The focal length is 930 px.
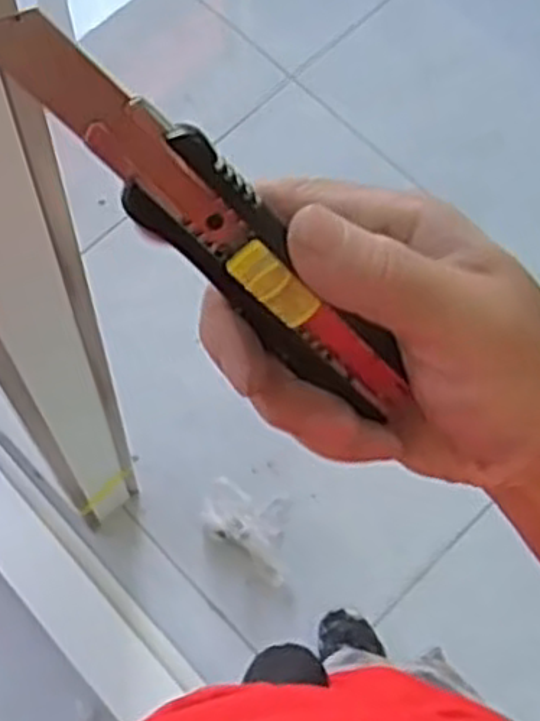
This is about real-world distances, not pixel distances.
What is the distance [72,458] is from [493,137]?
100.3cm

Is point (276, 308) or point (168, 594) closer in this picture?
point (276, 308)

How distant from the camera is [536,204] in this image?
177.5 centimetres

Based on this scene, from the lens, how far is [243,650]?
1.43m

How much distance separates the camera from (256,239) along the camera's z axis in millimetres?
273

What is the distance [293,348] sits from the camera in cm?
29.9

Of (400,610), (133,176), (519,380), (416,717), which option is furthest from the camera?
(400,610)

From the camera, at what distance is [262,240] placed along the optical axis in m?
0.27

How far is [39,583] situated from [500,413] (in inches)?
49.00

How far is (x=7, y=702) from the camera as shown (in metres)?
1.37

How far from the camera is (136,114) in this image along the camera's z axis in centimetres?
24.8

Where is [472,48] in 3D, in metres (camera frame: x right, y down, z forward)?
(0.390, -0.606, 1.842)

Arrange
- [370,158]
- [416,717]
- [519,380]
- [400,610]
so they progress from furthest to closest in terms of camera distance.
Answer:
[370,158]
[400,610]
[416,717]
[519,380]

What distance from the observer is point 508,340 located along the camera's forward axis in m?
0.28

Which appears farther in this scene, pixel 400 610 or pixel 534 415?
pixel 400 610

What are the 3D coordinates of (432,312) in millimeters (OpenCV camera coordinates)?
(46, -14, 275)

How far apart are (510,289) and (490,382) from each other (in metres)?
0.03

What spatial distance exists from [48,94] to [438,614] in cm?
132.6

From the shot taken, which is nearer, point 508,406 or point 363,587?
point 508,406

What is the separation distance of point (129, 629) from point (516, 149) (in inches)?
44.27

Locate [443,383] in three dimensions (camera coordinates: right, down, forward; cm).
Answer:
(5.1, 0.7, 28.7)

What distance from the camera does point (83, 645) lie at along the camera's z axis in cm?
138.6

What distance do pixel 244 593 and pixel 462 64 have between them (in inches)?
42.78
